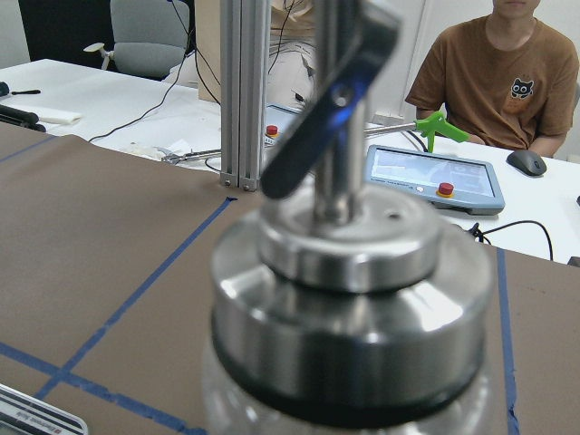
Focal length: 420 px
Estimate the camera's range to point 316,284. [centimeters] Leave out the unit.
14.0
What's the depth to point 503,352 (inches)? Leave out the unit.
17.5
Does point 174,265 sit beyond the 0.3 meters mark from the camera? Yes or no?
Yes.
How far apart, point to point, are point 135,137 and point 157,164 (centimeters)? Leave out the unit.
38.3
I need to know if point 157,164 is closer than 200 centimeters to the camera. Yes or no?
Yes.
